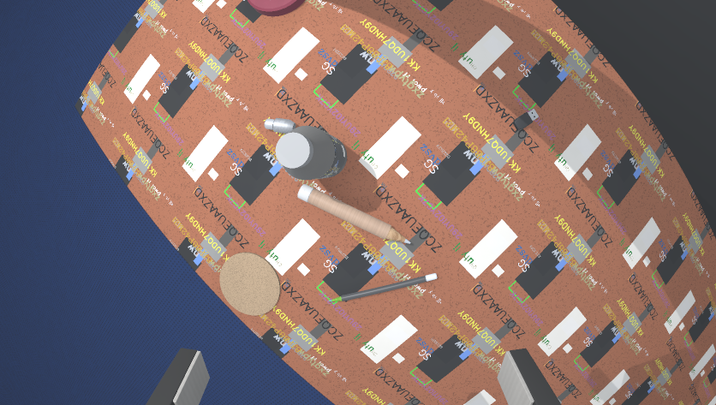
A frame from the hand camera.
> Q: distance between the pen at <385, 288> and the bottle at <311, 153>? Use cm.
21.3 centimetres
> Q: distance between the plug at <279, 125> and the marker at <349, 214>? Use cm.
13.8 centimetres
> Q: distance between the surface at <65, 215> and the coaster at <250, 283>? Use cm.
164.1 centimetres
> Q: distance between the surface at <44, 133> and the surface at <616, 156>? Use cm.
229.7 centimetres
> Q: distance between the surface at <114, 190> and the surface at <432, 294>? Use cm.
148.5 centimetres
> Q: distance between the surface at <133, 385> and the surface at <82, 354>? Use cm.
41.3 centimetres
